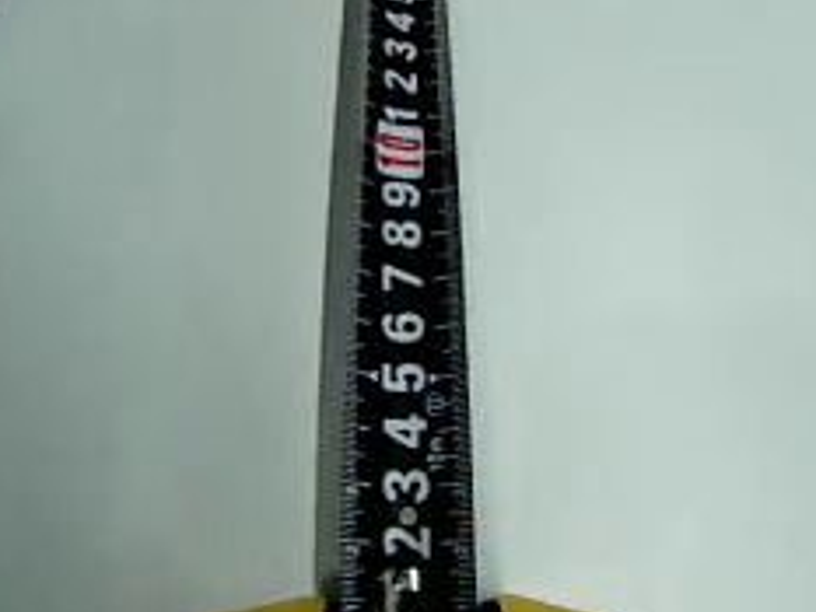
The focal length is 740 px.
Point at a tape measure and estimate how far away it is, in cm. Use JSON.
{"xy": [408, 603], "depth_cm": 10.9}
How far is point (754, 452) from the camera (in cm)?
14.3
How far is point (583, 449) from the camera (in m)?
0.143
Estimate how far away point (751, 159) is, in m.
0.176
